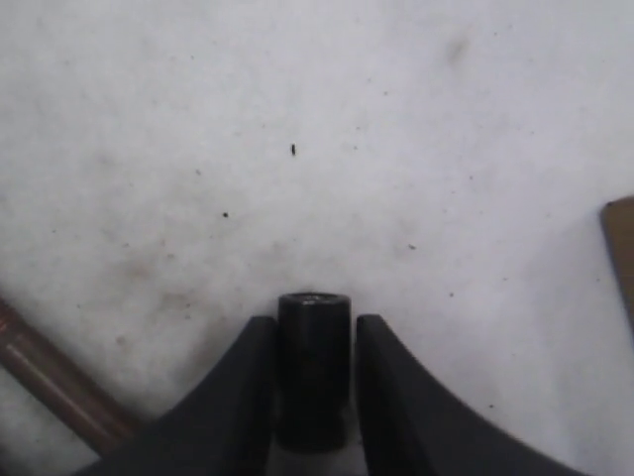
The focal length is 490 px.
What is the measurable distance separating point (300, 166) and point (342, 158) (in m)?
0.011

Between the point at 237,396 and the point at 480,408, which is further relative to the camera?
the point at 480,408

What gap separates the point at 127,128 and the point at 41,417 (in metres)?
0.069

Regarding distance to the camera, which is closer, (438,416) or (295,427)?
(438,416)

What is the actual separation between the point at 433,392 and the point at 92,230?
8.3 cm

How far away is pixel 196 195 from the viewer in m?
0.120

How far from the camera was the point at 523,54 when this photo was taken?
5.47 inches

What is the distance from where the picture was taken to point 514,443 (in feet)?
0.221

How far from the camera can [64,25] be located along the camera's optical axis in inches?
4.55

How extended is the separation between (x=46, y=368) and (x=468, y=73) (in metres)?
0.126

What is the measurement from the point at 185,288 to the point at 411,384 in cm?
6.0

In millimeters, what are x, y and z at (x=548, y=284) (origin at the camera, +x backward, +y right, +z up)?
(-137, 65, -20)

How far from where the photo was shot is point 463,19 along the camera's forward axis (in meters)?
0.136

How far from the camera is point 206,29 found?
0.122 meters

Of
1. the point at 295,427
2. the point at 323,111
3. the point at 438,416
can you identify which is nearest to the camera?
the point at 438,416

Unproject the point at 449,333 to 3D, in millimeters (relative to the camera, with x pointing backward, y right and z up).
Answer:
(-131, 35, -32)

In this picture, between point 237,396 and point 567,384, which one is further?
point 567,384

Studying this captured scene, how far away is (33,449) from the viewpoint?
0.361 feet

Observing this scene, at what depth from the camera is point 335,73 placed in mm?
128

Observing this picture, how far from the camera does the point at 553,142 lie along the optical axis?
5.50 inches

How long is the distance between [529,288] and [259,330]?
3.08 inches

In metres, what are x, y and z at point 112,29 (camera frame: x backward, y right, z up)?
(-0.118, -0.049, 0.044)

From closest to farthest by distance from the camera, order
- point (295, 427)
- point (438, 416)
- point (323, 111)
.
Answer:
point (438, 416), point (295, 427), point (323, 111)
